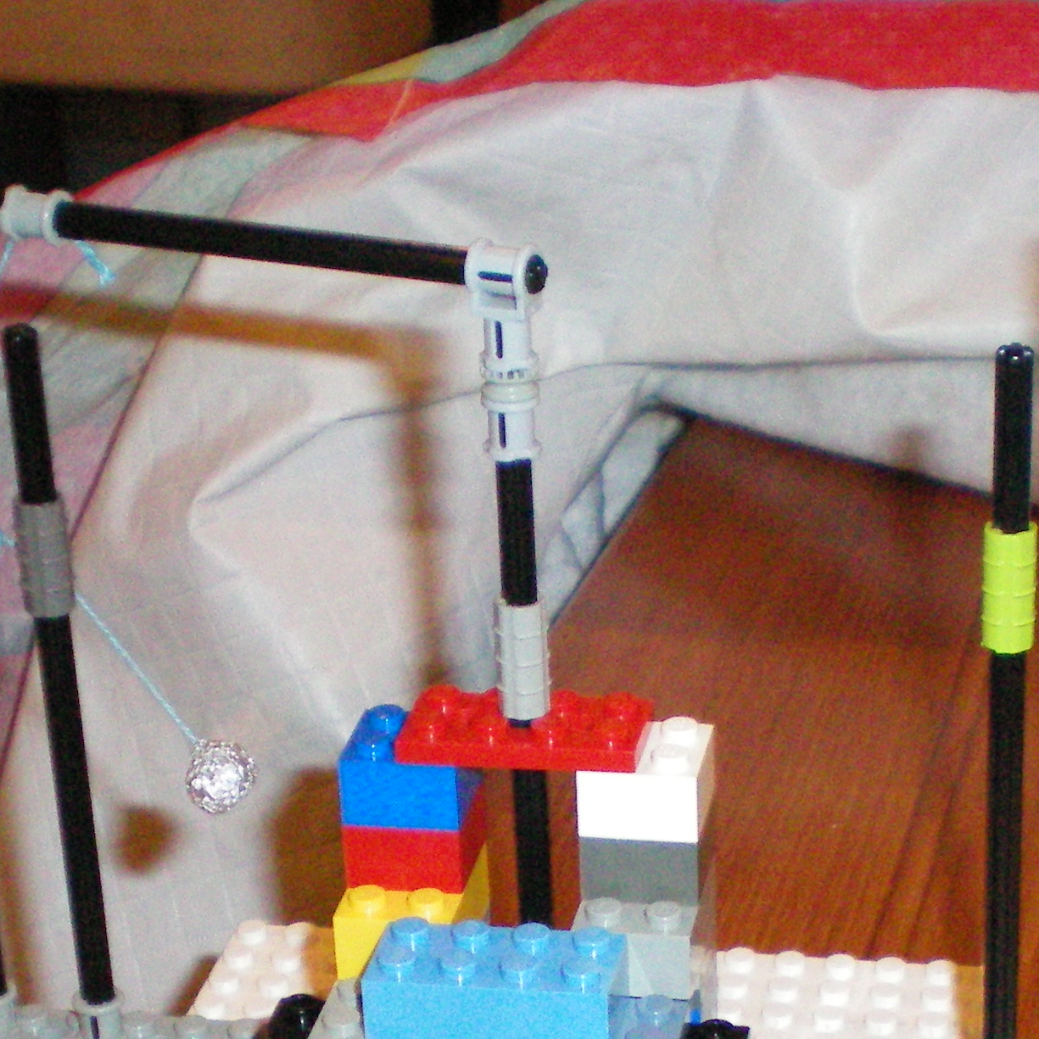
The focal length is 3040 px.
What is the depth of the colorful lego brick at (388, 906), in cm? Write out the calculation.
Endpoints: (334, 942), (489, 868)
Physical size: about 2.4 cm
Apparent size = sqrt((489 - 334)^2 + (942 - 868)^2) = 172 px
Distance = focal length * physical size / apparent size = 3040 * 2.4 / 172 = 42.4 cm
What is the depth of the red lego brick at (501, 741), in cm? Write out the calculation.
Endpoints: (402, 724), (643, 735)
Physical size: about 3.2 cm
Apparent size = sqrt((643 - 402)^2 + (735 - 724)^2) = 241 px
Distance = focal length * physical size / apparent size = 3040 * 3.2 / 241 = 40.4 cm
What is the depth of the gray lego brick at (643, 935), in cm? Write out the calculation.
Endpoints: (572, 927), (693, 927)
Physical size: about 1.6 cm
Apparent size = 693 - 572 = 121 px
Distance = focal length * physical size / apparent size = 3040 * 1.6 / 121 = 40.2 cm
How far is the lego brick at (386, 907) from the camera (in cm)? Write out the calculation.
Endpoints: (334, 942), (488, 869)
Physical size: about 2.3 cm
Apparent size = sqrt((488 - 334)^2 + (942 - 869)^2) = 170 px
Distance = focal length * physical size / apparent size = 3040 * 2.3 / 170 = 41.1 cm
